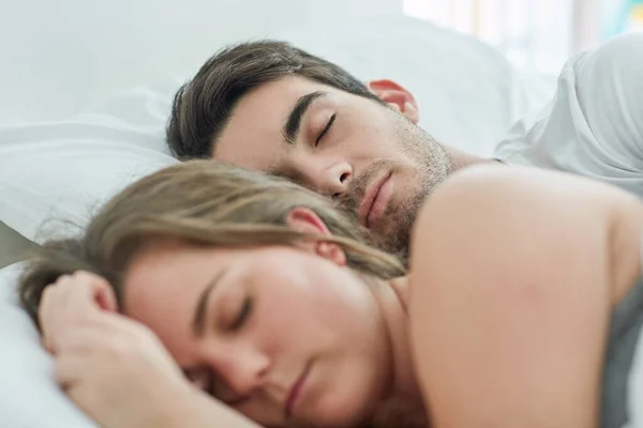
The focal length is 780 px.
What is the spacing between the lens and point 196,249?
0.71 metres

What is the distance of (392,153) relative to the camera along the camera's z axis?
3.92ft

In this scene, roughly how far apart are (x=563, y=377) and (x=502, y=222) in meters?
0.13

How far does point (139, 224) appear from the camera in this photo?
73cm

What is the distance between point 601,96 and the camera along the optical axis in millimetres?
1299

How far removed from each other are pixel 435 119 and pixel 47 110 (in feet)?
2.51

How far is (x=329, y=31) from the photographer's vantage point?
1754 millimetres

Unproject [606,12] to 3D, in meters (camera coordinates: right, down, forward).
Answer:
(1.05, -0.74, 2.89)

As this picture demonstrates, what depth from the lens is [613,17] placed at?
2879 millimetres

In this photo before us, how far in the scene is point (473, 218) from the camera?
64cm

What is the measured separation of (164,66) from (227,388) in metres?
1.10

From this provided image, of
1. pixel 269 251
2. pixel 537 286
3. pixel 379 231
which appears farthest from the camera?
pixel 379 231

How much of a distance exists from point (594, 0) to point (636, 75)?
1.74 m

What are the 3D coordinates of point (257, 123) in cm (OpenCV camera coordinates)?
(-10, -14, 121)

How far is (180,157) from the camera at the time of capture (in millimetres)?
1269

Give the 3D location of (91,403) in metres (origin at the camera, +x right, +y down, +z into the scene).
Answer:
(-0.19, 0.15, 0.64)

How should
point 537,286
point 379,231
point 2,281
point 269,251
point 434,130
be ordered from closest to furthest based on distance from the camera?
point 537,286, point 269,251, point 2,281, point 379,231, point 434,130

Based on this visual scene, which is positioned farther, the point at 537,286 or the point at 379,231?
the point at 379,231

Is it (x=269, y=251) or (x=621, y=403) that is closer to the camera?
(x=621, y=403)

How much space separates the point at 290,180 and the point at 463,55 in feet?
2.76

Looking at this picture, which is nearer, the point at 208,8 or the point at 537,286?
the point at 537,286

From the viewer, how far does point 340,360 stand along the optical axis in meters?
0.69

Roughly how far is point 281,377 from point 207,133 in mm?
676
